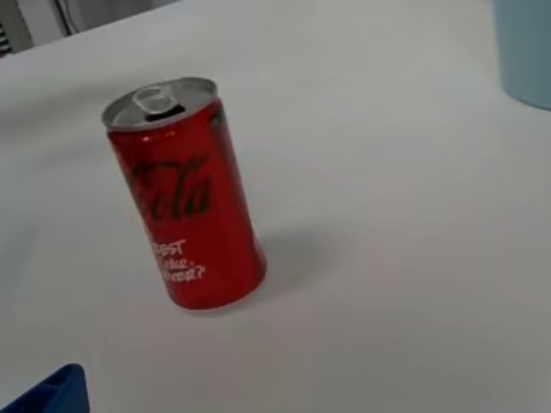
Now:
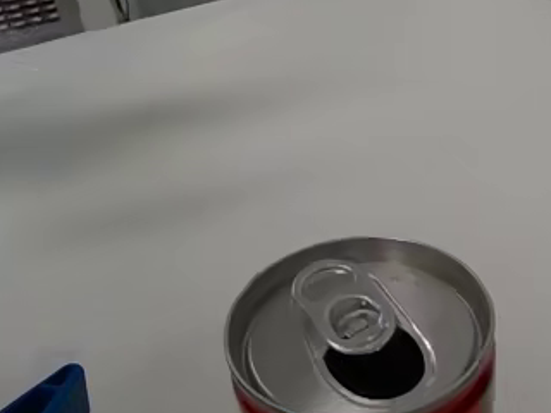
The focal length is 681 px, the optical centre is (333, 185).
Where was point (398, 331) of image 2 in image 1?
[177, 103]
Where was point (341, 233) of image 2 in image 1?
hidden
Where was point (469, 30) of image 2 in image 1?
[334, 11]
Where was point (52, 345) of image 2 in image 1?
[29, 219]
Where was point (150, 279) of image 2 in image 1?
[91, 181]
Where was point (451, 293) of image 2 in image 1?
[202, 88]
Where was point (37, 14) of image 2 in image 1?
out of view
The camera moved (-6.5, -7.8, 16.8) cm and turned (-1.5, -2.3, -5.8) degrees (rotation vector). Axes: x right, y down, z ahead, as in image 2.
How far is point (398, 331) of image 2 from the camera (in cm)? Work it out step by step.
Match in image 1: (177, 103)
Lens distortion: small
Without the rotation = (177, 103) rotated by (1.5, 2.3, 5.8) degrees = (215, 72)
Shift in y = 72 - 331 = -259 px
Pixels from centre = 72 - 185 = -113 px
Depth = (focal length * move down - pixels from centre * move ahead) / shift = (681 * (-7.8) - (-113) * 16.8) / (-259) = (-5311.8 - (-1898.4)) / (-259) = -3413.4 / (-259) = 13.2 cm
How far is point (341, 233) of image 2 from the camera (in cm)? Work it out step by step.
Match in image 1: hidden, so can't triangulate
Depth ~ 34.0 cm
